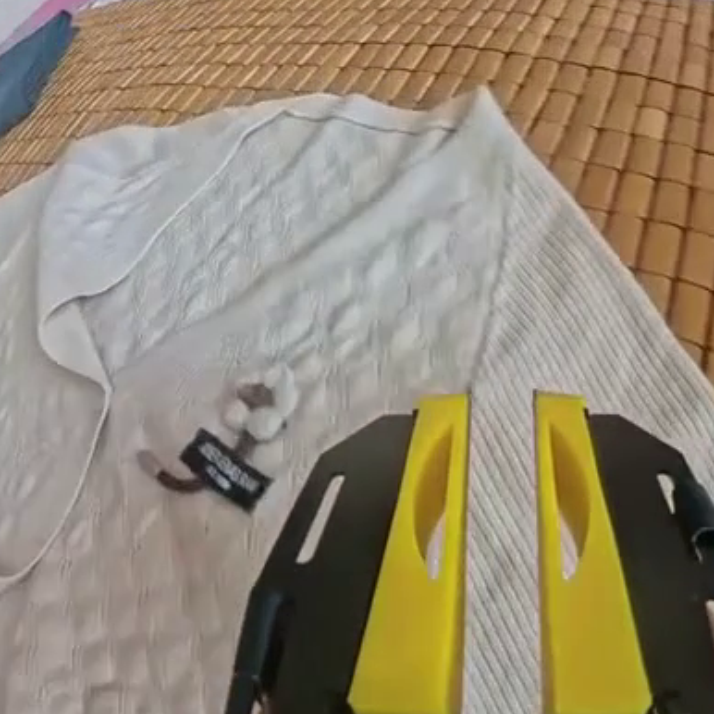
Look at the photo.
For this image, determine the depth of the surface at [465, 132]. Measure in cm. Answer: About 32.9 cm from the camera.
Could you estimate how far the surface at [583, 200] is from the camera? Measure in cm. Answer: Roughly 28.4 cm from the viewpoint.
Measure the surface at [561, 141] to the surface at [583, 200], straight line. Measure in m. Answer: Close to 0.060 m.
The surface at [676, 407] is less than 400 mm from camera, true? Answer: Yes.
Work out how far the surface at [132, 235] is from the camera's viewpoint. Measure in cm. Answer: Roughly 37.4 cm.
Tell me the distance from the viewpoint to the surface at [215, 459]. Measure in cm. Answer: It's 25.9 cm away.
